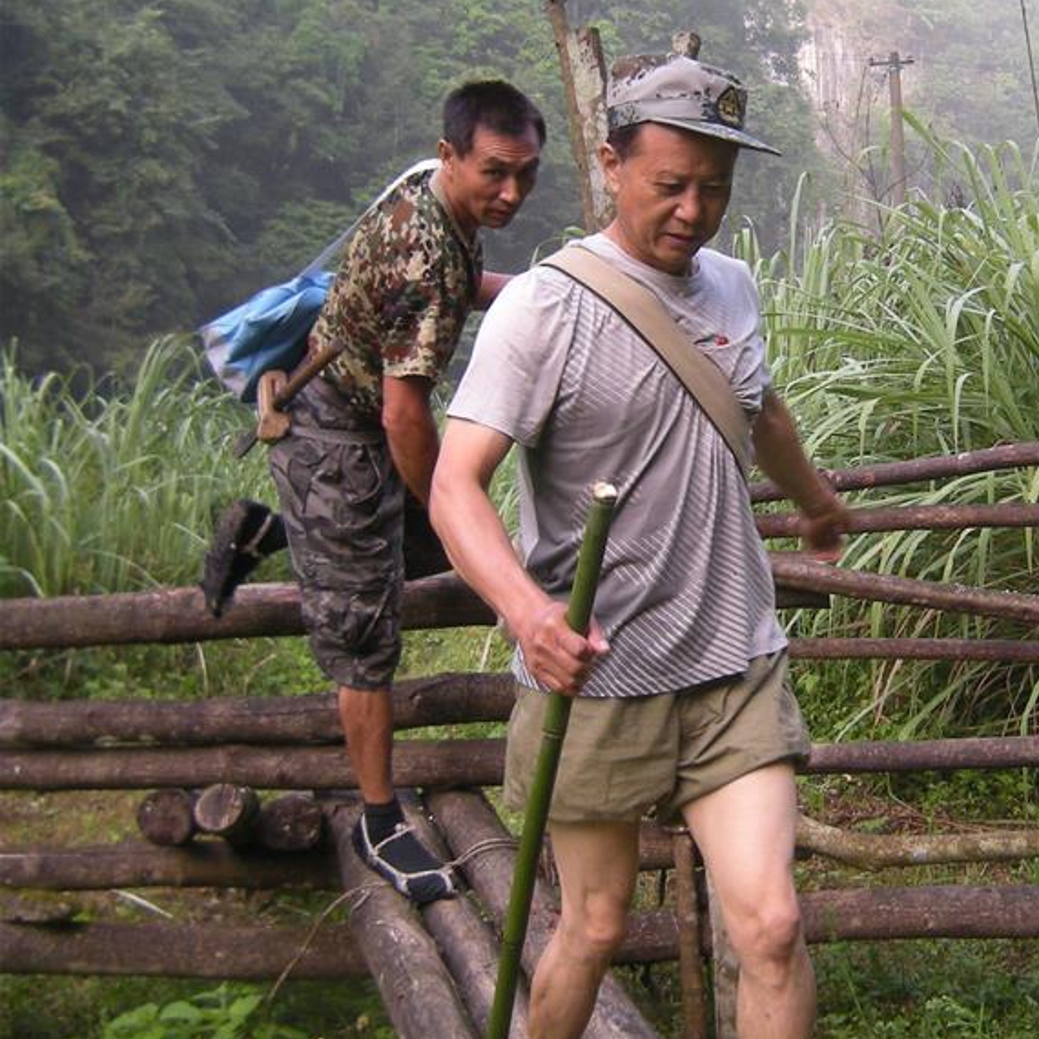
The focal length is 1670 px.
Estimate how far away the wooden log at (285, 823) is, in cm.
385.5
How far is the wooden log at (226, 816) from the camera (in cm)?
376.8
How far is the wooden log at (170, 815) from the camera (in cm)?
390.2
